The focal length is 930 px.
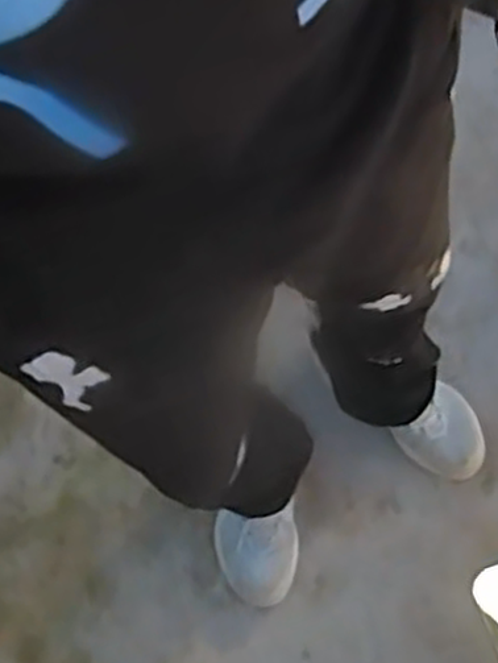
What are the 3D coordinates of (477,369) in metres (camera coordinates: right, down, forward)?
(0.307, 0.051, 1.232)

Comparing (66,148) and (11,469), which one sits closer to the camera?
(66,148)

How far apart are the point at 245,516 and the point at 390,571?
0.207 m

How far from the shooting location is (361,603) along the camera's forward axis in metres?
1.161

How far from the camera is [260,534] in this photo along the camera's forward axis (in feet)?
3.822

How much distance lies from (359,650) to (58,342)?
0.790 metres

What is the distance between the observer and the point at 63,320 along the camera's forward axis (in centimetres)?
48.4

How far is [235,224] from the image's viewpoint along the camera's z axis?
45.6 cm

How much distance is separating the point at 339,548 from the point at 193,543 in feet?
0.634

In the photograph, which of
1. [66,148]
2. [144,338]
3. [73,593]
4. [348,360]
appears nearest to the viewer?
[66,148]

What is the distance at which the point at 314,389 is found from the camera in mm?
1252

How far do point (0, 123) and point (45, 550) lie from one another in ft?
3.320

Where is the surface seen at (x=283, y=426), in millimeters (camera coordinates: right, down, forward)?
(43, 117, 1139)

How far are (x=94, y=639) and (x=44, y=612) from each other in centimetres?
7.5

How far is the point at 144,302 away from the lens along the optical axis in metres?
0.484

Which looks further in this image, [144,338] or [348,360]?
[348,360]

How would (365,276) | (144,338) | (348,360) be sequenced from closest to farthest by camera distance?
(144,338), (365,276), (348,360)

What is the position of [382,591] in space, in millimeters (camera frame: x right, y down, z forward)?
(170, 330, 1162)

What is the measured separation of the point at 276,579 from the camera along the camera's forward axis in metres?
1.147

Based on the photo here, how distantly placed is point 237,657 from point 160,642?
10.1cm

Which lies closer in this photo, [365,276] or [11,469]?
[365,276]

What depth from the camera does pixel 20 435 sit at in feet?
4.161

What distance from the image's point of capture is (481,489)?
118.6 centimetres
